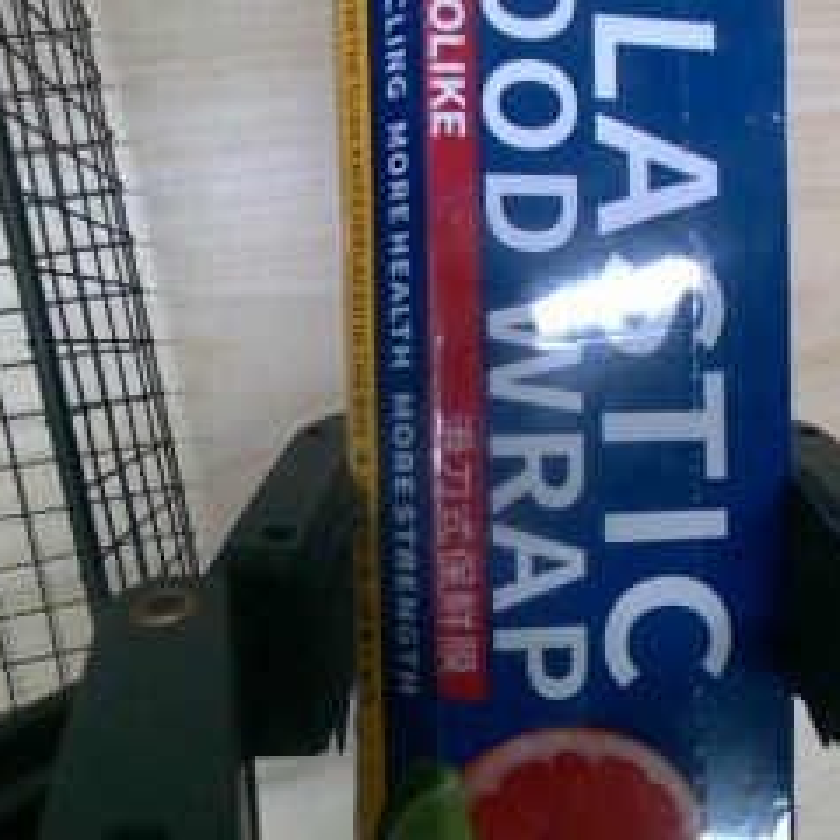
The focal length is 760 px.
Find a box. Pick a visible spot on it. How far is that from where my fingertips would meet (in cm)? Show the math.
Where the fingertips would meet: pixel (544, 470), depth: about 11.4 cm
Box: pixel (565, 176), depth: about 8.2 cm
Ahead = object depth - fingertip depth = 8.2 - 11.4 = -3.2 cm
Right of the fingertips: about 0.0 cm
Down from the fingertips: about -3.4 cm
Straight-line distance = sqrt(ahead^2 + right^2 + down^2) = sqrt((-3.2)^2 + 0.0^2 + (-3.4)^2) = 4.7 cm
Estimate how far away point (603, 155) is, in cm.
8.2
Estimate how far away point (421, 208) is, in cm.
8.0
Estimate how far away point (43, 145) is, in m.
0.188
